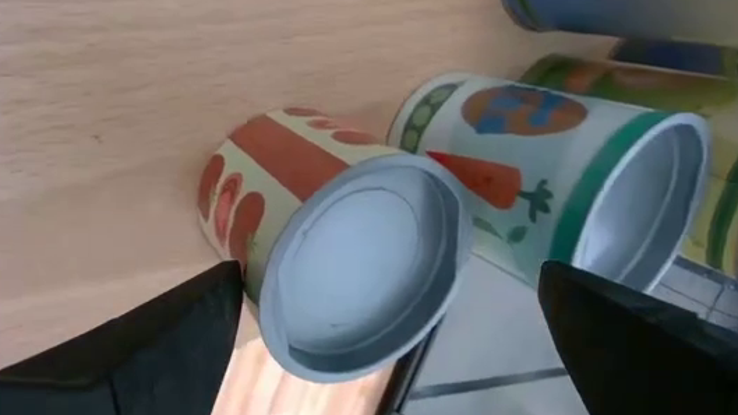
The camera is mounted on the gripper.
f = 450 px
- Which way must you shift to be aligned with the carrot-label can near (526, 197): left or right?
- Right
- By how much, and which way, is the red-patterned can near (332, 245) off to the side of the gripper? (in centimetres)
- Left 1.6 cm
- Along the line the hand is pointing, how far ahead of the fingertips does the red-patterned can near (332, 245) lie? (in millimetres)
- About 9 mm
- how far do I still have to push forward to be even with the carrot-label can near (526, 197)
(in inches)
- About 0.9 in
